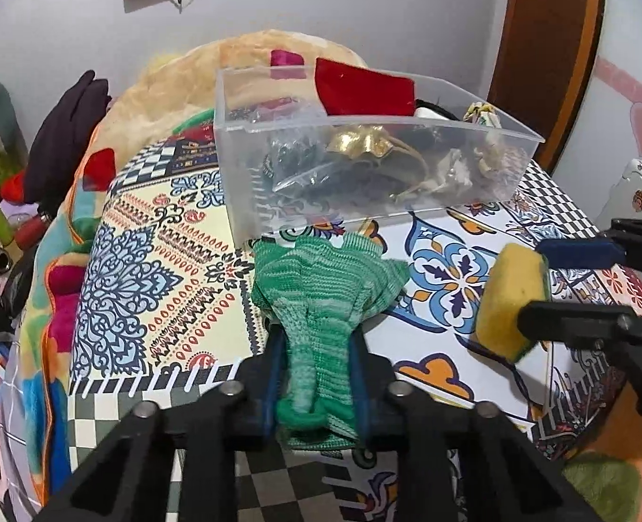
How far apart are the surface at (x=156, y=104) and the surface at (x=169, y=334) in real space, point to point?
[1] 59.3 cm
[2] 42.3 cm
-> [1] 59.3 cm
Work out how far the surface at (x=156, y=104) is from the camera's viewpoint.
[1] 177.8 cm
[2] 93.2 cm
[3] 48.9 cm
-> [3] 48.9 cm
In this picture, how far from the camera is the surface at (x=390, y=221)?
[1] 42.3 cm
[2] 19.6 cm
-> [2] 19.6 cm
